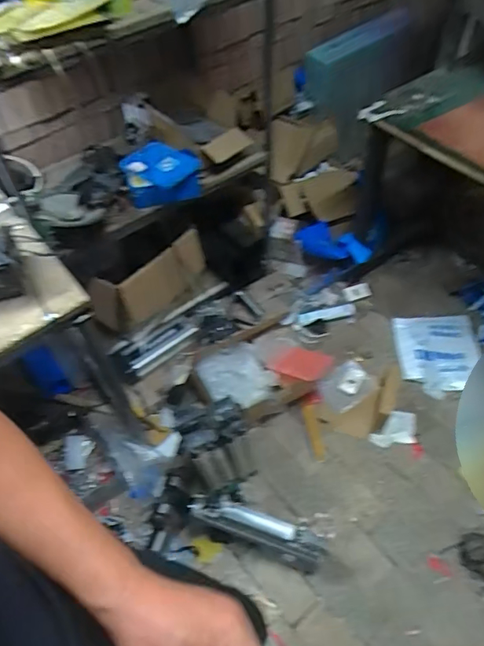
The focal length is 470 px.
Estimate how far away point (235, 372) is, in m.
1.47
